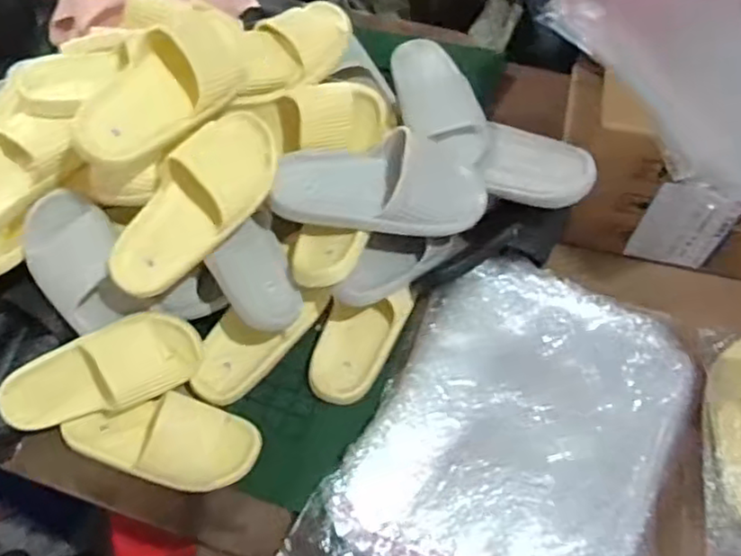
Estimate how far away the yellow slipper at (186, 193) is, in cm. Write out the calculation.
Edge pixels: (111, 278), (269, 126)
Actual span parallel to the image plane ≈ 25.1 cm
Span in pixels = √((269 − 111)² + (278 − 126)²) = 219 px
Focal length ≈ 660 px
Depth = focal length × actual span ÷ span in pixels = 660 × 25.1 ÷ 219 = 75.6 cm
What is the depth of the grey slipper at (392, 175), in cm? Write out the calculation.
Edge pixels: (275, 176), (488, 198)
Actual span parallel to the image plane ≈ 27.3 cm
Span in pixels = √((488 − 275)² + (198 − 176)²) = 214 px
Depth = focal length × actual span ÷ span in pixels = 660 × 27.3 ÷ 214 = 84.2 cm
